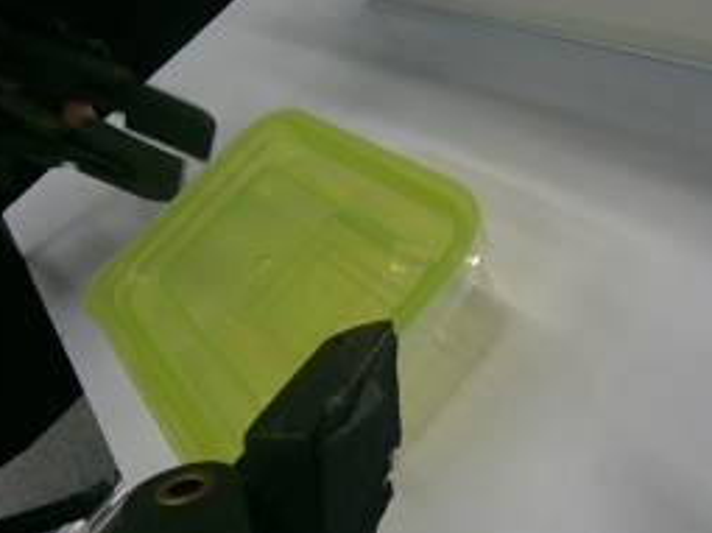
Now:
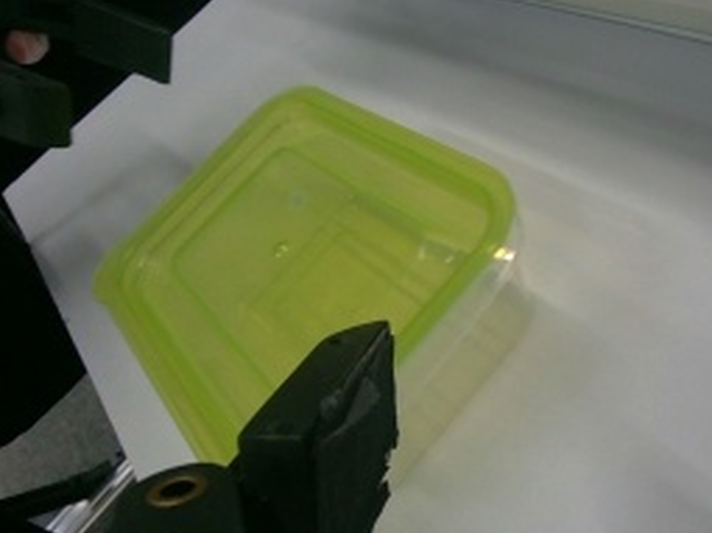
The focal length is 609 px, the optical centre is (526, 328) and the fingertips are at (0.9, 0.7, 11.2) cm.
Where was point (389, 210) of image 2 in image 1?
[367, 224]
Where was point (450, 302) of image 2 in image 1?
[419, 308]
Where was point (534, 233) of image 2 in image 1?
[501, 242]
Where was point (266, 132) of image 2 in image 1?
[252, 152]
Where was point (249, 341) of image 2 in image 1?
[235, 353]
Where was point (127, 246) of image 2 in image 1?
[118, 262]
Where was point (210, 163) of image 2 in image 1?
[199, 182]
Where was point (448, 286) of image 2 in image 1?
[417, 292]
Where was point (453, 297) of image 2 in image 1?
[422, 303]
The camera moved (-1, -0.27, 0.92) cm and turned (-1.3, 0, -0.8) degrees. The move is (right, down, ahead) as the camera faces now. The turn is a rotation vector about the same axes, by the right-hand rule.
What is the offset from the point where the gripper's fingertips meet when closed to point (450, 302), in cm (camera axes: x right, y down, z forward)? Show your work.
Same point in image 1: (419, 308)
Lens distortion: small
With the camera's turn undone = (419, 308) rotated by (1.3, 0, 0.8) degrees = (419, 293)
Disparity in x = 419 - 450 = -31 px
Pixels from centre = 419 - 526 = -107 px
Depth = (focal length · move right - pixels from centre · move ahead) / disparity = (609 · (-1) - (-107) · 0.92) / (-31) = (-609 - (-98.44)) / (-31) = -510.56 / (-31) = 16.5 cm
Right of the camera = (x - centre x) · depth / focal length = (450 - 526) · 16.5 / 609 = -2.1 cm
Down from the camera = (y - centre y) · depth / focal length = (302 - 328) · 16.5 / 609 = -0.7 cm
From the fingertips = (right, down, depth) - fingertips = (-2.1, -0.7, 16.5) - (0.9, 0.7, 11.2) = (-3.0, -1.4, 5.3) cm
Between the fingers? no
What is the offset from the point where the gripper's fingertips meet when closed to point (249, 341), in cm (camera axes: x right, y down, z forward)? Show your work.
Same point in image 1: (235, 353)
Lens distortion: small
With the camera's turn undone = (235, 353) rotated by (1.3, 0, 0.8) degrees = (235, 335)
Disparity in x = 235 - 249 = -14 px
Pixels from centre = 235 - 526 = -291 px
Depth = (focal length · move right - pixels from centre · move ahead) / disparity = (609 · (-1) - (-291) · 0.92) / (-14) = (-609 - (-267.72)) / (-14) = -341.28 / (-14) = 24.4 cm
Right of the camera = (x - centre x) · depth / focal length = (249 - 526) · 24.4 / 609 = -11.1 cm
Down from the camera = (y - centre y) · depth / focal length = (341 - 328) · 24.4 / 609 = 0.5 cm
From the fingertips = (right, down, depth) - fingertips = (-11.1, 0.5, 24.4) - (0.9, 0.7, 11.2) = (-12.0, -0.2, 13.2) cm
Between the fingers? no
